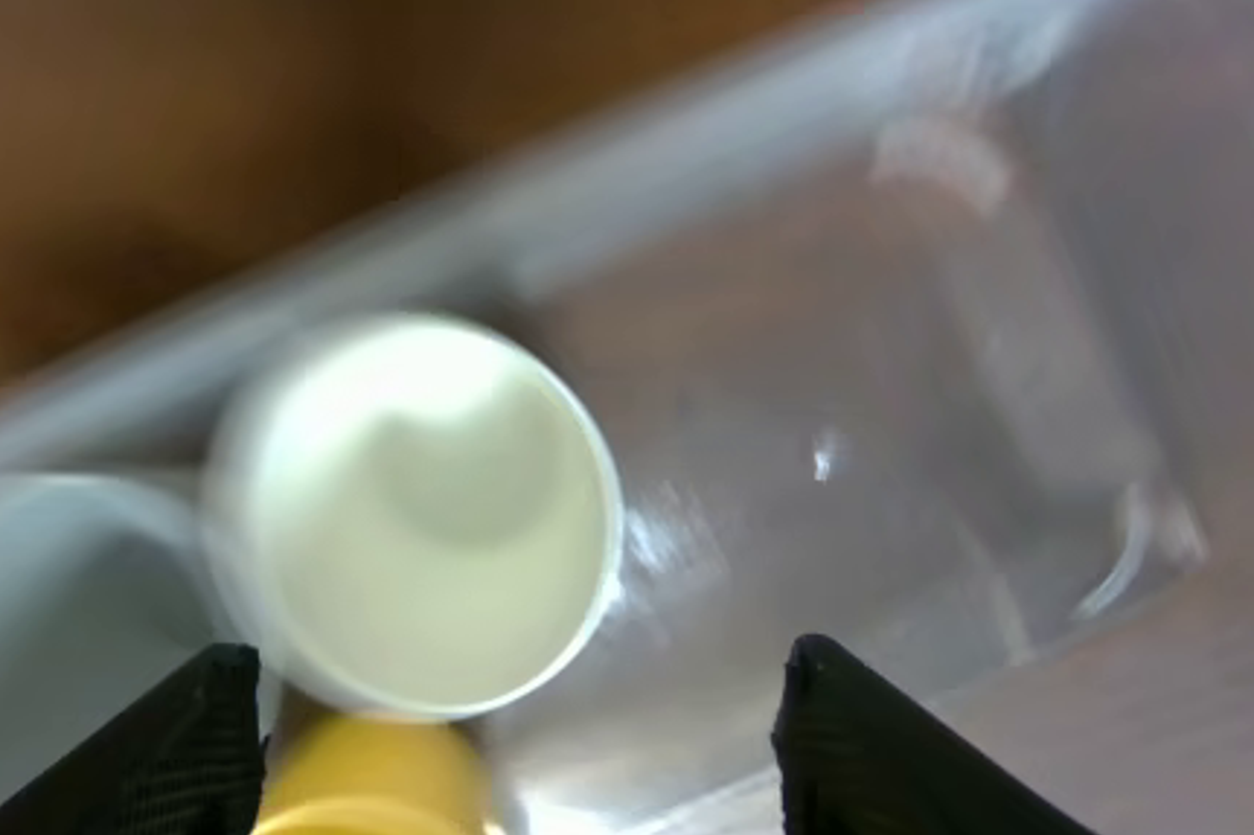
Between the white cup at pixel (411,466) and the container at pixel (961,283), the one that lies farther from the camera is the container.
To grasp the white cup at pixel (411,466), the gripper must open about 8.3 centimeters.
